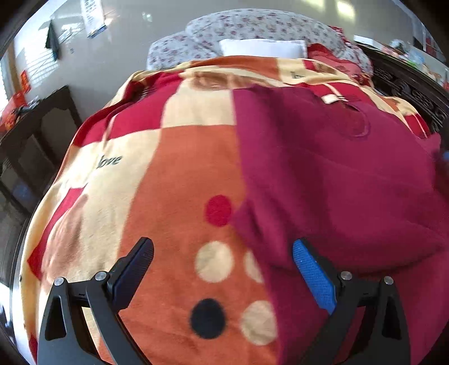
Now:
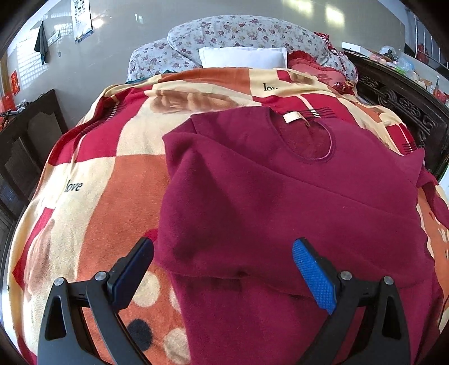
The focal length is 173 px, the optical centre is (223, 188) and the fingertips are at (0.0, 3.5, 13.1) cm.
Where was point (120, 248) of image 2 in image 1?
[178, 219]
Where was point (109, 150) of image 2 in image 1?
[151, 123]
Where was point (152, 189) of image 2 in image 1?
[209, 157]
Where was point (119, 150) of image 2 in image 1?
[164, 122]
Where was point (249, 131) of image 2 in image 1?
[299, 106]
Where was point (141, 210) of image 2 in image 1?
[199, 177]
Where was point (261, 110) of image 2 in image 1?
[303, 90]
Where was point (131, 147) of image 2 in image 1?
[179, 119]
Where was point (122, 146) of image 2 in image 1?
[167, 119]
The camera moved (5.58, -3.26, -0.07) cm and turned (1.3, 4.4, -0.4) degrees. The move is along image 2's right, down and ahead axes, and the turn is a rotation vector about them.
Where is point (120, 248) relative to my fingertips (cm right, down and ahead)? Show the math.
Same point in image 1: (178, 219)
Lens distortion: too large to triangulate
Depth by eye: about 15.1 cm
Right of the camera: about -10.8 cm
Down from the camera: about 6.3 cm
Offset = (right, down, depth) - fingertips = (-10.8, 6.3, 15.1) - (0.0, 3.5, 13.1) = (-10.8, 2.8, 2.0) cm
Between the fingers? no
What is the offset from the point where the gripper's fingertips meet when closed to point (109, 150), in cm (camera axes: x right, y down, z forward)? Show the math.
Same point in image 1: (151, 123)
Lens distortion: too large to triangulate
Depth by eye: about 22.4 cm
Right of the camera: about -18.1 cm
Down from the camera: about -6.1 cm
Offset = (right, down, depth) - fingertips = (-18.1, -6.1, 22.4) - (0.0, 3.5, 13.1) = (-18.1, -9.6, 9.3) cm
Between the fingers? no
